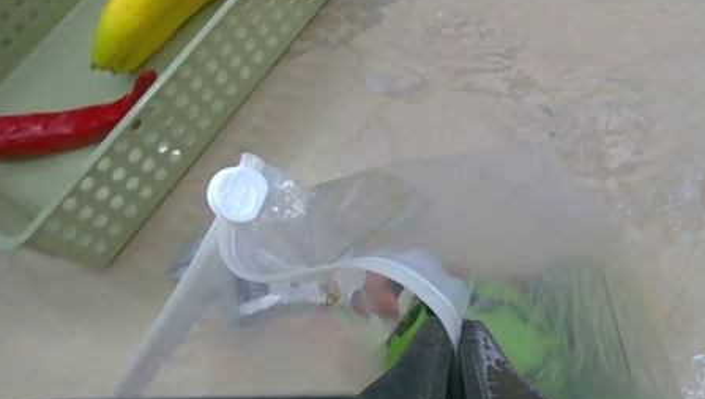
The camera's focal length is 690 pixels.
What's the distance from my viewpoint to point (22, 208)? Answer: about 20.8 inches
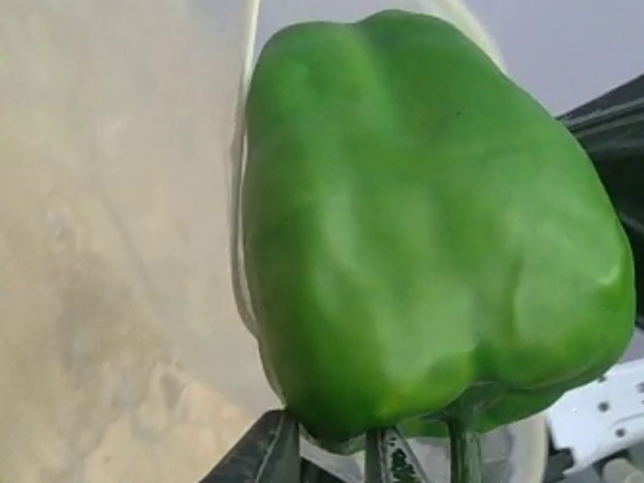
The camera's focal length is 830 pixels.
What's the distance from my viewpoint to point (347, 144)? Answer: about 5.7 inches
